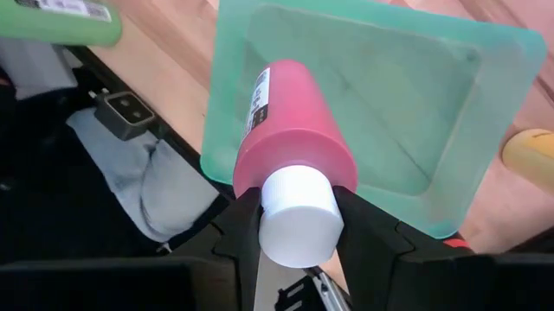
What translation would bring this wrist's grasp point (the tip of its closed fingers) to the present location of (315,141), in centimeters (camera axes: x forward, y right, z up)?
(-0.5, 0.4, 2.3)

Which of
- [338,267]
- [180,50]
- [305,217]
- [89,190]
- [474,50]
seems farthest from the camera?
[89,190]

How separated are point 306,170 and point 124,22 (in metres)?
0.329

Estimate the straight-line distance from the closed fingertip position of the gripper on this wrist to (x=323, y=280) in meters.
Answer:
0.310

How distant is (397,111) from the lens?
0.298 m

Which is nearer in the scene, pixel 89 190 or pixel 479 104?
pixel 479 104

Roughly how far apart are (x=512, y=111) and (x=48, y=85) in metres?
0.607

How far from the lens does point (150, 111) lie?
334 millimetres

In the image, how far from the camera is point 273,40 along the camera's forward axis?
0.978 feet

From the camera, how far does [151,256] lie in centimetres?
64.6

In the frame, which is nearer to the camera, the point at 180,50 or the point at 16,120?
the point at 180,50

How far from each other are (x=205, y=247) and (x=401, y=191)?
30.8cm

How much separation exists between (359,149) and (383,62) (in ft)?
0.313

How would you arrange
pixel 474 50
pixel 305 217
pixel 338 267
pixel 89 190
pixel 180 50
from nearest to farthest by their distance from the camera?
pixel 305 217, pixel 474 50, pixel 180 50, pixel 338 267, pixel 89 190

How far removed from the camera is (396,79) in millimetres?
288

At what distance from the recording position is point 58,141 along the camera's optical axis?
565 millimetres

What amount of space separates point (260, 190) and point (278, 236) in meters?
0.019

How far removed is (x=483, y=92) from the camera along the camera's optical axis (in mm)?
277

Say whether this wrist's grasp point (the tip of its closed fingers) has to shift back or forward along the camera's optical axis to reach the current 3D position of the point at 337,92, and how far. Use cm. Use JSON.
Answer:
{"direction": "forward", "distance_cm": 19.4}

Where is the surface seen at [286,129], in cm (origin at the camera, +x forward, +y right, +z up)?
(10.4, 0.4, 0.9)

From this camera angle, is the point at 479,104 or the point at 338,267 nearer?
the point at 479,104

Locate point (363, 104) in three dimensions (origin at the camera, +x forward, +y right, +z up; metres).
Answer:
(0.302, 0.095, 0.054)

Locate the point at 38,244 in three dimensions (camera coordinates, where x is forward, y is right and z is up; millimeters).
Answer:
(507, -430, -164)

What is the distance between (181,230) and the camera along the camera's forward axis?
61.4 centimetres

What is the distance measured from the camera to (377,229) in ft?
0.233

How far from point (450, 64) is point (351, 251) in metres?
0.268

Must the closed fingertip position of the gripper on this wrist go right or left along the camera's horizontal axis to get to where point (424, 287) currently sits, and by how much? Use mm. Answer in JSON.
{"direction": "right", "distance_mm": 17}
